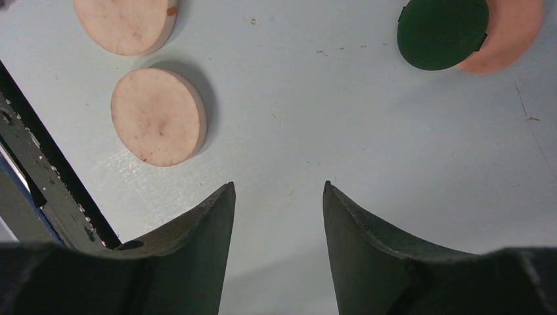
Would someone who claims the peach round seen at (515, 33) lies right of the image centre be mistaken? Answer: no
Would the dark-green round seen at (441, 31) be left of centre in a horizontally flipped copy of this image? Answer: yes
